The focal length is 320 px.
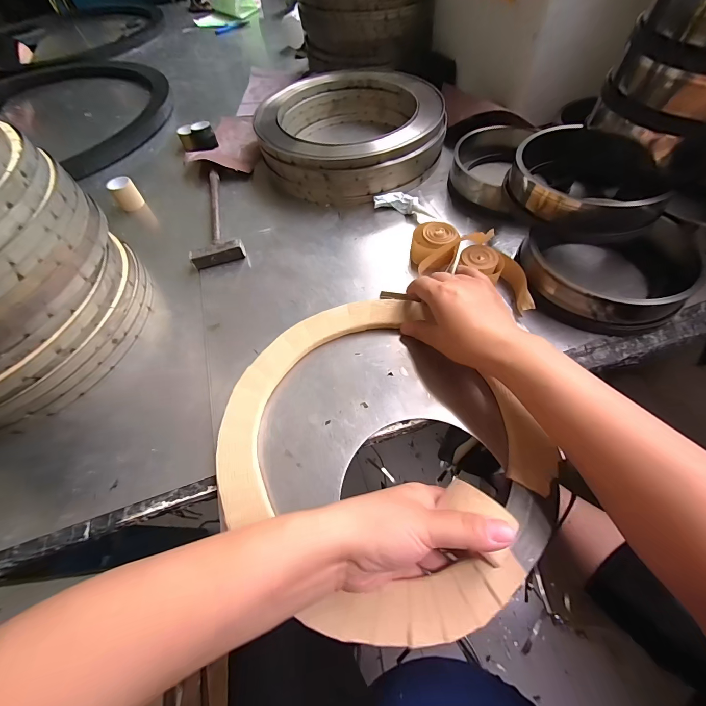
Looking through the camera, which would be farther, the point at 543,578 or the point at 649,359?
the point at 543,578

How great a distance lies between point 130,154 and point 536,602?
140.4cm

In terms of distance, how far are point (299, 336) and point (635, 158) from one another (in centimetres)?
45.7

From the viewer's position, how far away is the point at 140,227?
543 millimetres

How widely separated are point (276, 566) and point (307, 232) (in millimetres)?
439

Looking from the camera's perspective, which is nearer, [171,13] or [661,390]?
[661,390]

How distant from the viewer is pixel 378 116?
642mm

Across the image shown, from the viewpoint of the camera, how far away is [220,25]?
1.027m

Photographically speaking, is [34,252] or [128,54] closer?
[34,252]

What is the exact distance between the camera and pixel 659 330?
0.361 m

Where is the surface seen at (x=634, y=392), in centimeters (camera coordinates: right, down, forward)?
(60.6, 8.4, 68.2)

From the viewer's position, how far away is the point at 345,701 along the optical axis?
1.189 feet

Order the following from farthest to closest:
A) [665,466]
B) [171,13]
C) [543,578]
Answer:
[171,13] → [543,578] → [665,466]

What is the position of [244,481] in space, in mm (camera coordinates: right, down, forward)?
(-99, 117, 288)

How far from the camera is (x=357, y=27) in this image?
0.656 meters

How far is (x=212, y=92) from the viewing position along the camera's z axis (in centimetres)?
81.2

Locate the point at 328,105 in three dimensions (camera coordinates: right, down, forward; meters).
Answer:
(-0.049, -0.490, 0.627)

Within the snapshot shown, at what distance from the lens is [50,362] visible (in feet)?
1.061

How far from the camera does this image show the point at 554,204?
37.7cm

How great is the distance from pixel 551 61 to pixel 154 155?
749 millimetres

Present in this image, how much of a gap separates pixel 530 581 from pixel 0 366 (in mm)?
1144

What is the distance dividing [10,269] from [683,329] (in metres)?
0.674

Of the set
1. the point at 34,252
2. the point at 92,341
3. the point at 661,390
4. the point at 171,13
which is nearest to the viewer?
the point at 34,252
